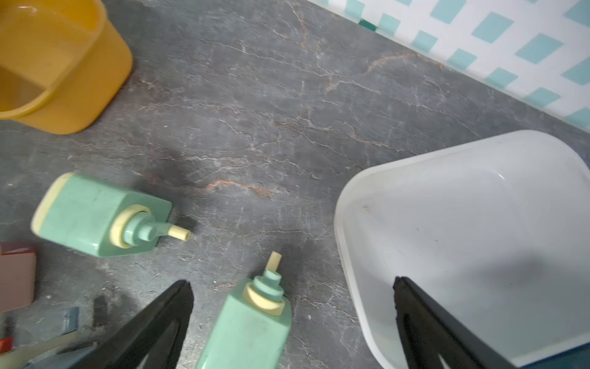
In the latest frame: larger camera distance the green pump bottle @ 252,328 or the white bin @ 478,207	The white bin
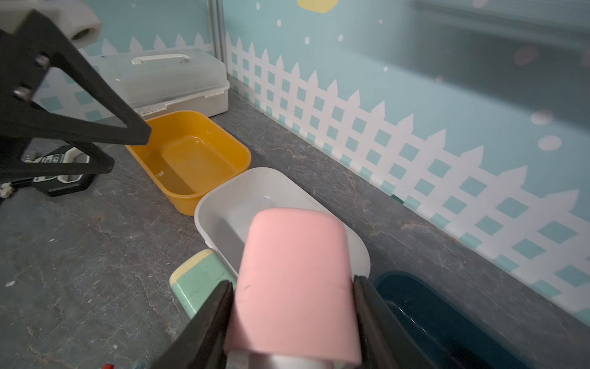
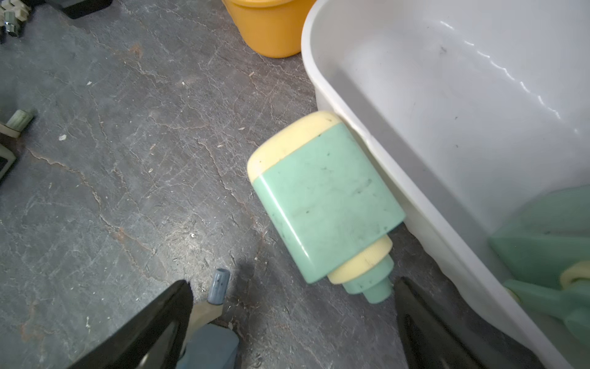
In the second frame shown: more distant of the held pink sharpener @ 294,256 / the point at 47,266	The point at 47,266
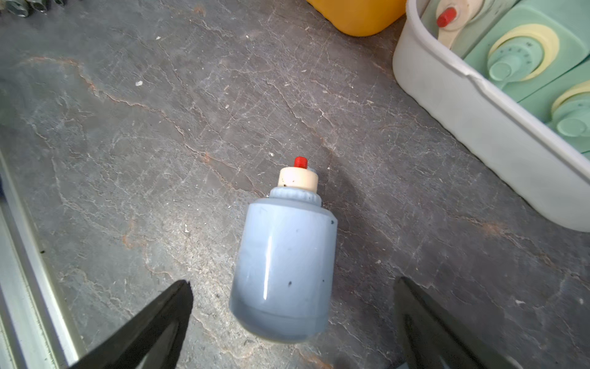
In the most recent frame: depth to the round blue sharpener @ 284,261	10.1 cm
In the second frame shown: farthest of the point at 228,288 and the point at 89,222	The point at 89,222
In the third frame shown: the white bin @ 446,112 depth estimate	17.2 cm
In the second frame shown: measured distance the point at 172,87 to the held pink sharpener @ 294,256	53.3 cm
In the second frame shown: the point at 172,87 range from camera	48.8 cm
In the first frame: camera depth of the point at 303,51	30.2 cm
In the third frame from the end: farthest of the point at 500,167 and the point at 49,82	The point at 49,82
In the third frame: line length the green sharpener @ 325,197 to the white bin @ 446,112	15.2 cm
